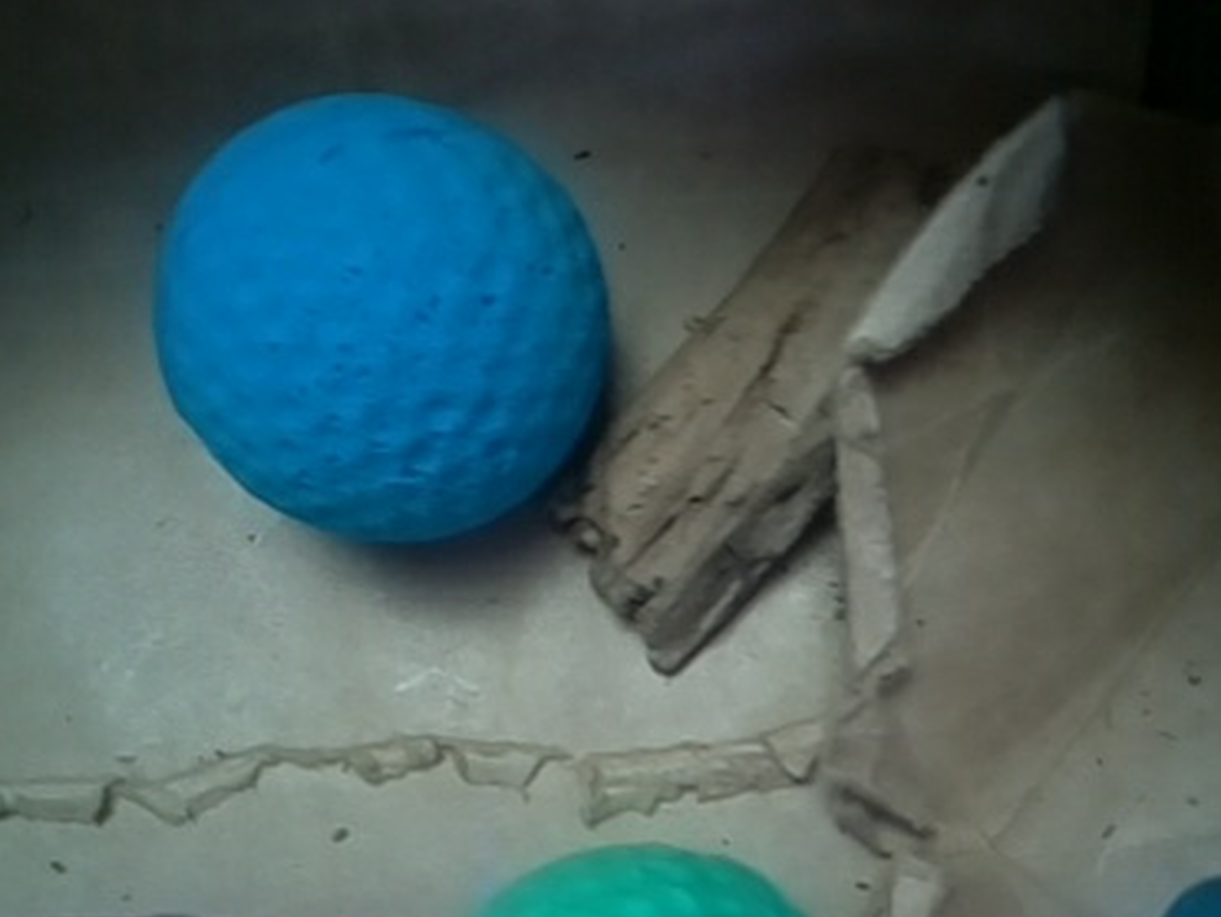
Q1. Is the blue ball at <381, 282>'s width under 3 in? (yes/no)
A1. yes

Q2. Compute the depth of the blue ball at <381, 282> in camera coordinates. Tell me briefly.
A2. The blue ball at <381, 282> appears at a camera distance of 3.3 in.

